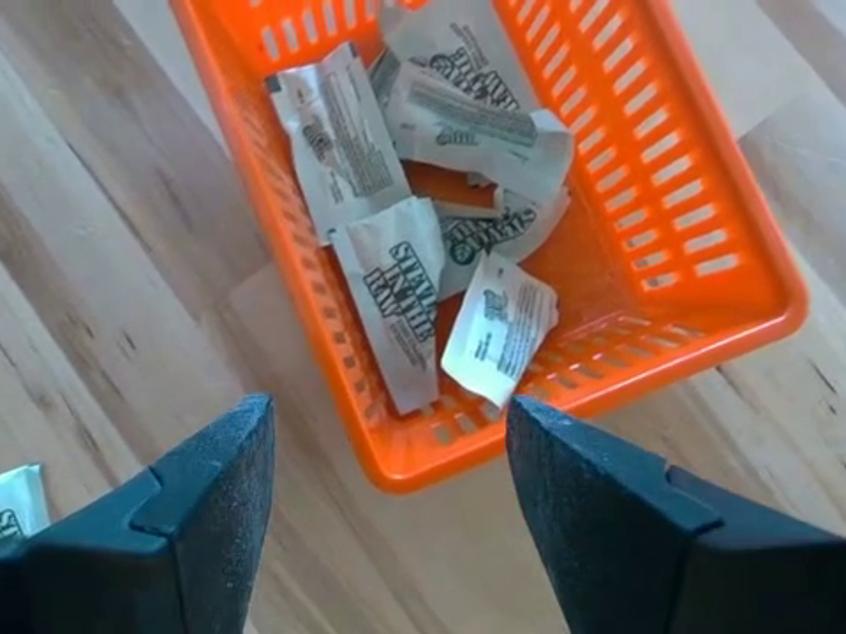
is the bin at (x=758, y=317) more right than the gripper fingers
Return a boolean. True
tcp to the bin at (x=758, y=317) along the approach axis, how far
Report lengths in cm. Roughly is fine. 3 centimeters.
